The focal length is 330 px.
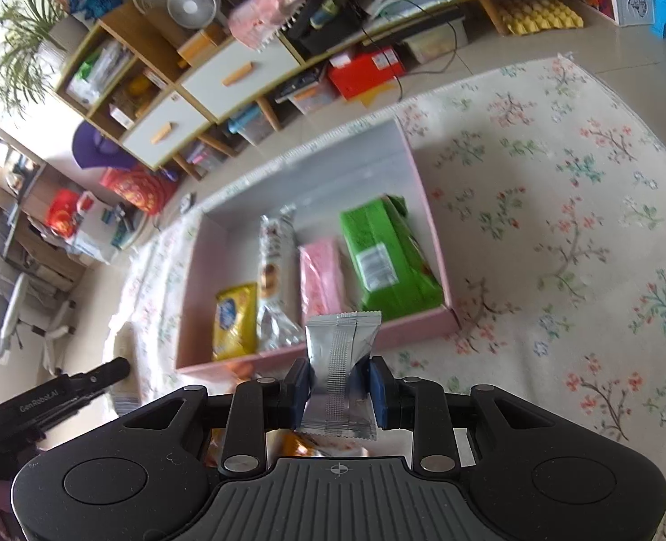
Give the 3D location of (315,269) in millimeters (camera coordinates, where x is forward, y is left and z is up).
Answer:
(257, 13, 1)

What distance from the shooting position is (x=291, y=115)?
3.650 ft

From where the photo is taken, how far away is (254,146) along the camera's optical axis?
117.5cm

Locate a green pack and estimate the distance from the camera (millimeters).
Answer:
[385, 254], 213 millimeters

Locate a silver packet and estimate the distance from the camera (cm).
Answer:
(340, 357), 12.0 cm

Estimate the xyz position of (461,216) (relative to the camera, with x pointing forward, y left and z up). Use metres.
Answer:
(0.245, -0.100, 0.043)

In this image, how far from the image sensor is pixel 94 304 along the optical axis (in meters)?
1.55

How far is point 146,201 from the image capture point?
4.434ft

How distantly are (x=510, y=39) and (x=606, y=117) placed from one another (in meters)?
0.86

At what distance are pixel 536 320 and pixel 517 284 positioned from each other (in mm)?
29

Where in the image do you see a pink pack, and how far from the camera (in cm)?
(320, 276), 25.3 cm

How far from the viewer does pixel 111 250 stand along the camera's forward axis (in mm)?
1553

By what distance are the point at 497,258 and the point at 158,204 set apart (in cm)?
150.7

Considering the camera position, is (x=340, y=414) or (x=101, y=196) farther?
(x=101, y=196)

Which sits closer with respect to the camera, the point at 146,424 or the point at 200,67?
the point at 146,424

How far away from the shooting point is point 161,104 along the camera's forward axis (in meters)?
0.94

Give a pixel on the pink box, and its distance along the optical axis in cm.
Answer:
[423,325], 19.3 cm

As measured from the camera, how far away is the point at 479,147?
0.26 m

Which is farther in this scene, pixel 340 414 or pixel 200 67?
pixel 200 67

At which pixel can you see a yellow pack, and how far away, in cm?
(235, 321), 28.4 cm

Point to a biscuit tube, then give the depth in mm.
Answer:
(273, 263), 283 mm

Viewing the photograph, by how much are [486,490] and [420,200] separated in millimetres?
250

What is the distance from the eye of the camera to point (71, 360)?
58.39 inches
